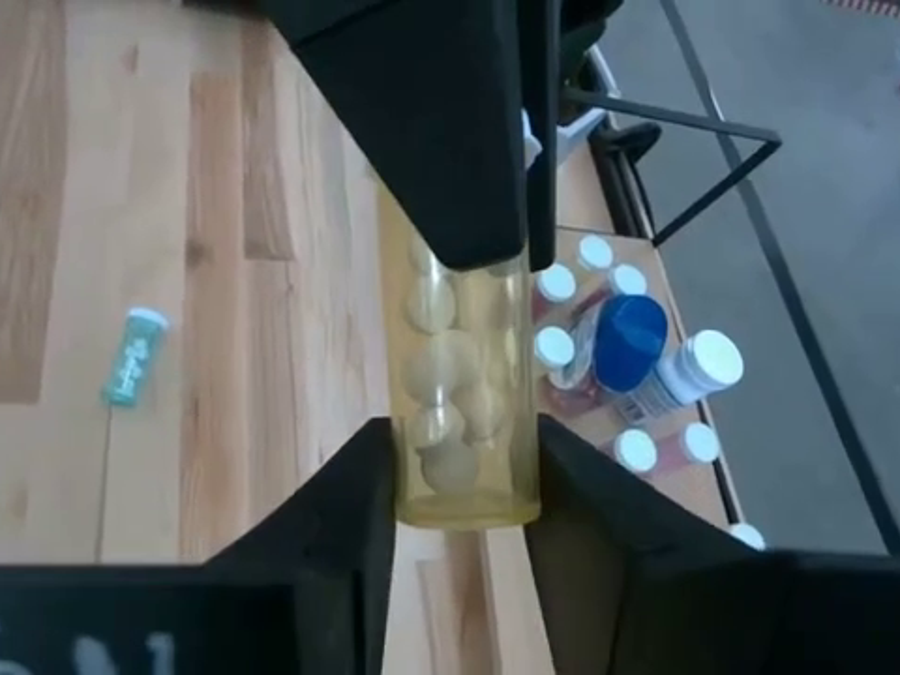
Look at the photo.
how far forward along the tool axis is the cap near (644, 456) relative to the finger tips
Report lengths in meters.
0.230
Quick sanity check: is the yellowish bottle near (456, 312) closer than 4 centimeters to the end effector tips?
Yep
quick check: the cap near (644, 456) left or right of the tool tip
right
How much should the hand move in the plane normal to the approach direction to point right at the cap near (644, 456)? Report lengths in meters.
right: 0.145 / down: 0.144
